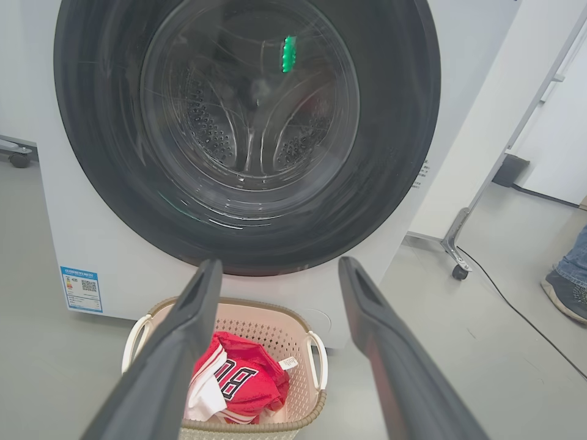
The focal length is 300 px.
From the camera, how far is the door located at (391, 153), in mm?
approximately 392 millimetres
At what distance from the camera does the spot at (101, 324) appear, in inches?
approximately 22.0 inches
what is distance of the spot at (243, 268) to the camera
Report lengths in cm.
approximately 46.1 centimetres
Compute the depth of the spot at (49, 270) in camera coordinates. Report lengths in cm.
approximately 62.1 centimetres
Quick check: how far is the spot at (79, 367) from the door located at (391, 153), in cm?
approximately 59.7 centimetres
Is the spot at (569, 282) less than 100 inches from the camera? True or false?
true
